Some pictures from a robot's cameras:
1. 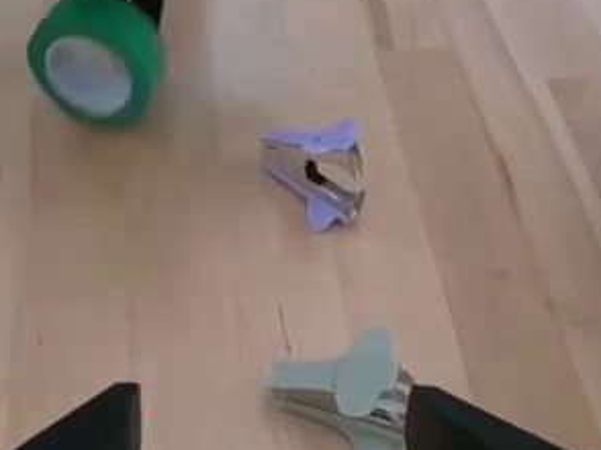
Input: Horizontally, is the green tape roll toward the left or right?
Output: Left
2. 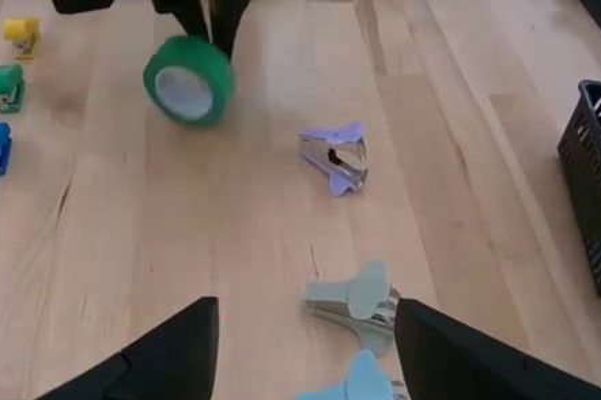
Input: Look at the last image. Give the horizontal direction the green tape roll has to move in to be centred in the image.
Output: Right
